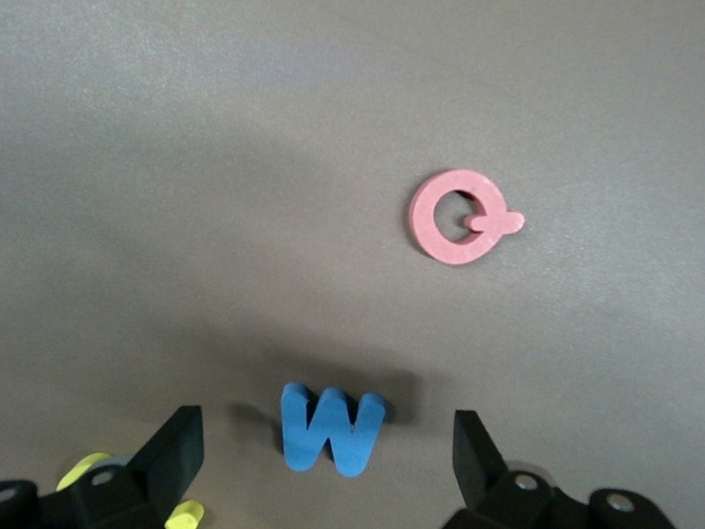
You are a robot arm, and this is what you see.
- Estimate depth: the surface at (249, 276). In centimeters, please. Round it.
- Depth: 16 cm.
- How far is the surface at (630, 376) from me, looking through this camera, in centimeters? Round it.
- Looks like 17 cm.
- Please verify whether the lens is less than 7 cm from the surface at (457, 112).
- no
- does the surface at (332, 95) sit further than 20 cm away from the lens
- no
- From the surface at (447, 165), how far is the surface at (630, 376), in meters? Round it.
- Around 0.11 m, point to point.
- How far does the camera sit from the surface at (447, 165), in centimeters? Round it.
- About 15 cm.
